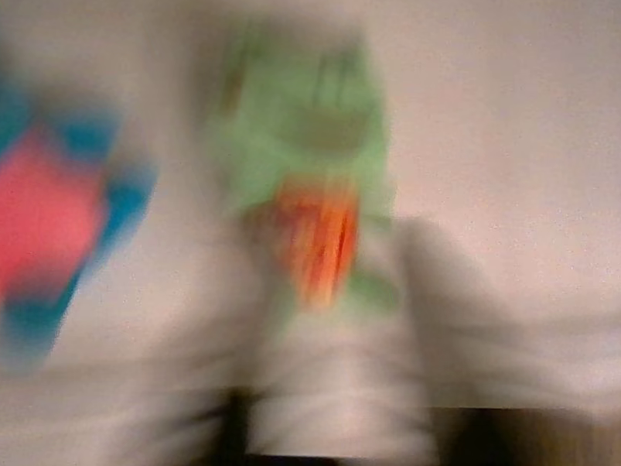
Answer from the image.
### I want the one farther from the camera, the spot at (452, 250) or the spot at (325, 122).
The spot at (452, 250)

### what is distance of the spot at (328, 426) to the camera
About 364 millimetres

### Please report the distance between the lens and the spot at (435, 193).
About 409 millimetres

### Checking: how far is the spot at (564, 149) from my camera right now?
About 477 millimetres

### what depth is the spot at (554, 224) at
About 461 millimetres

